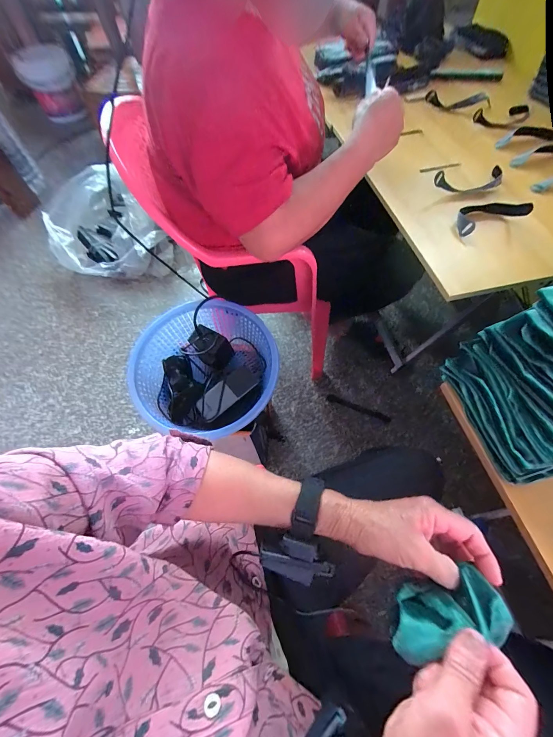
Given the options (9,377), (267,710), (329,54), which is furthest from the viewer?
(9,377)

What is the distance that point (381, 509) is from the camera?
302 millimetres

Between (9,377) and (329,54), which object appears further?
(9,377)

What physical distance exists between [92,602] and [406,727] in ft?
0.783

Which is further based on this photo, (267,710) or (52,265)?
(52,265)

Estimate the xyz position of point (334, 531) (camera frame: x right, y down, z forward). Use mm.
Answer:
(58, 164, 306)

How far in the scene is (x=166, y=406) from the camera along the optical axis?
0.608 metres

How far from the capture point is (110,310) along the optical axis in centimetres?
116.2

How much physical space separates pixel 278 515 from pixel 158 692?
16.1 cm

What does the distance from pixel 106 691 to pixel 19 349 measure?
47.74 inches

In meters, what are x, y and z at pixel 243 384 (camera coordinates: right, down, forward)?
(-0.065, 0.032, 0.602)

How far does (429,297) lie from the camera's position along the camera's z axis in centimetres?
115.1

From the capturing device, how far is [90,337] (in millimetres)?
1107

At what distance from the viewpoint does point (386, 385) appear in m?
0.991

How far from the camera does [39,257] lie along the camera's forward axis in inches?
50.45

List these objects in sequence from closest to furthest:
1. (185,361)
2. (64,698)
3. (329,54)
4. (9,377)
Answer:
(64,698) < (185,361) < (329,54) < (9,377)

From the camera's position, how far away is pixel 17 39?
148.9cm

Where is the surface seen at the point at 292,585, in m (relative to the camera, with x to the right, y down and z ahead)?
(0.024, 0.335, 0.468)

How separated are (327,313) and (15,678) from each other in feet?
2.457

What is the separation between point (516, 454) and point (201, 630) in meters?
0.381

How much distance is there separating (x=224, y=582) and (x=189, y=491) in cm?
13.3

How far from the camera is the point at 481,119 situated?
70.0 cm

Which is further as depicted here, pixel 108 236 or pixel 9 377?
pixel 108 236
